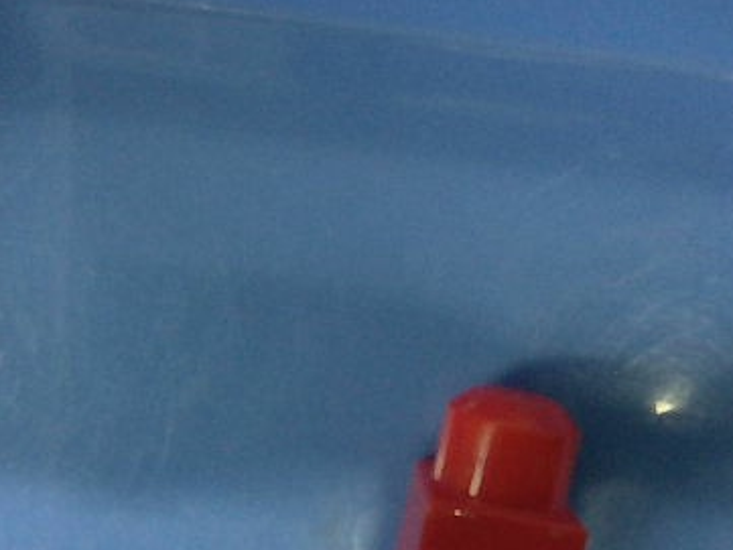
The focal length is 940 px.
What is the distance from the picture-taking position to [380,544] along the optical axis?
0.212m

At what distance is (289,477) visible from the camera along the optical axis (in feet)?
0.691

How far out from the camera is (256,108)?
20.2cm

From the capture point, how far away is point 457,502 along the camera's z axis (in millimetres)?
180

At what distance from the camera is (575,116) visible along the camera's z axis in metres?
0.202

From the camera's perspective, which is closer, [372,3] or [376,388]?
[372,3]

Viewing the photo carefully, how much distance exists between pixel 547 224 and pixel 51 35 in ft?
0.370

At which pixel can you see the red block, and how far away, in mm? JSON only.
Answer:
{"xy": [486, 546], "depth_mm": 178}

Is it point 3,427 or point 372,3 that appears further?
point 3,427

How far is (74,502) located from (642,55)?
0.516ft

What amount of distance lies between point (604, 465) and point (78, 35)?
0.148 metres

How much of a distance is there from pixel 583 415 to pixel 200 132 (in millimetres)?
104

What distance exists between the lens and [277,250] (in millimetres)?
205

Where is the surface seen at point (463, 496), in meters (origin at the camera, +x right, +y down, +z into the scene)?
(0.019, 0.044, 0.184)

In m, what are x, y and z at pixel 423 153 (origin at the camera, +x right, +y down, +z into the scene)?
(0.012, -0.026, 0.203)

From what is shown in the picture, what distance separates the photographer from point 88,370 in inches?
8.17

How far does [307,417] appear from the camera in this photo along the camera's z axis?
20.9 centimetres
